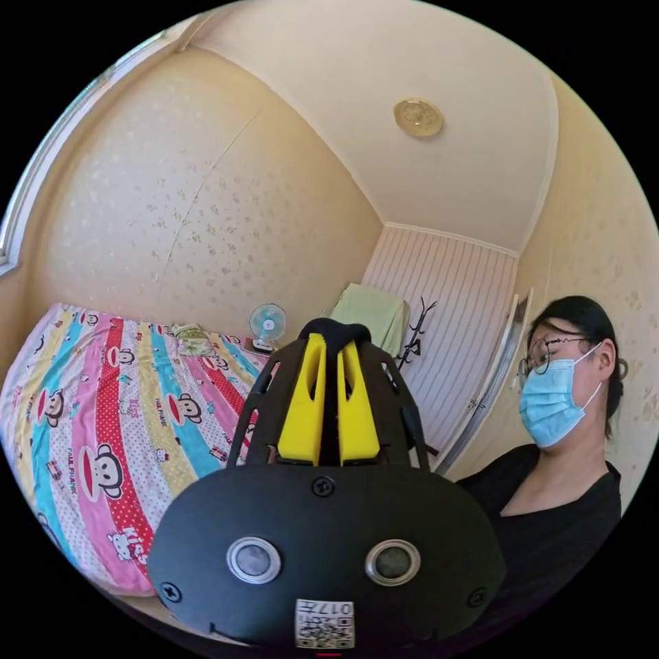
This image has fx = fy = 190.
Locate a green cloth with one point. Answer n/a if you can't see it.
(370, 318)
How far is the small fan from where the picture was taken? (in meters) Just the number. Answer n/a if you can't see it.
1.63
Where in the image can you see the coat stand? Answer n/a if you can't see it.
(418, 329)
